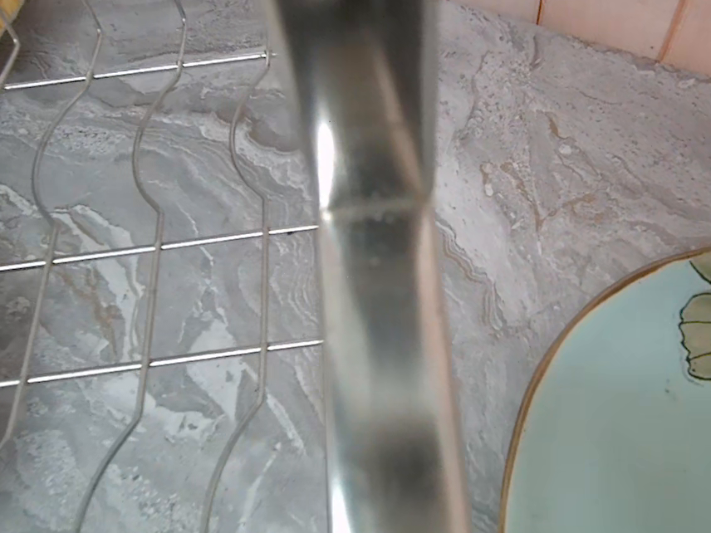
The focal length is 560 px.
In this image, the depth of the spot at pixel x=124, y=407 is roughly 0.217 m.
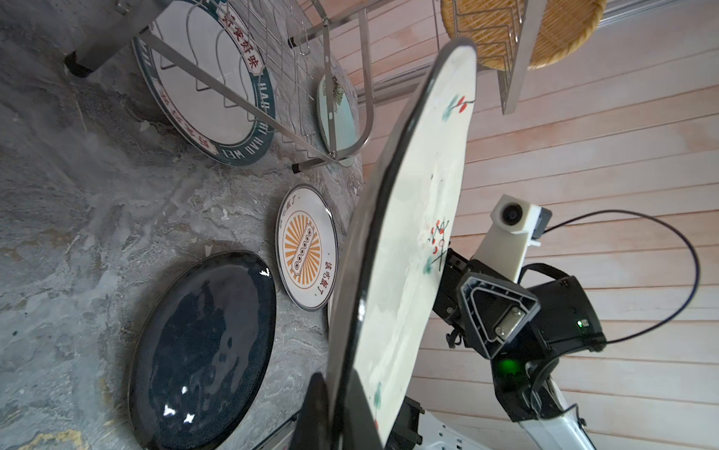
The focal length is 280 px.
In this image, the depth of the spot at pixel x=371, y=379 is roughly 0.115 m.
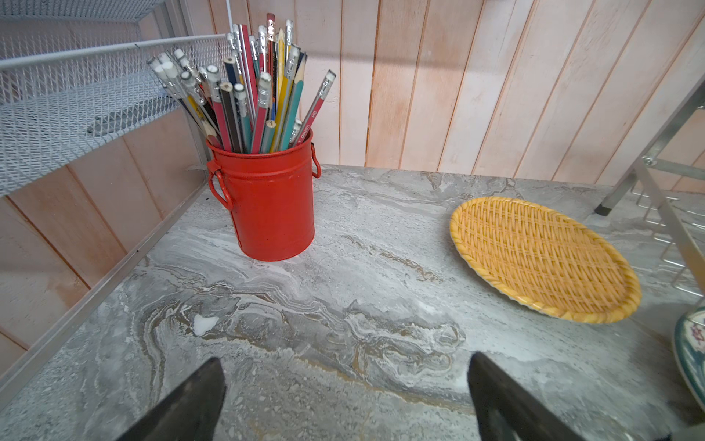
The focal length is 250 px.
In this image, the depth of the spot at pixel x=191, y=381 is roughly 0.080 m.
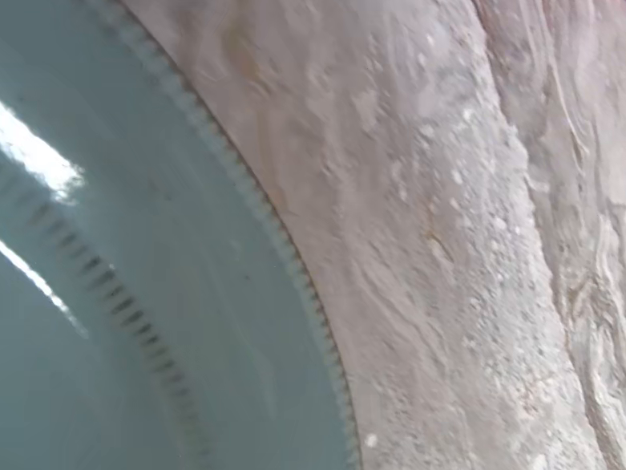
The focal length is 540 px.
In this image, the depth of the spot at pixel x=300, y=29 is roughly 0.139 m.
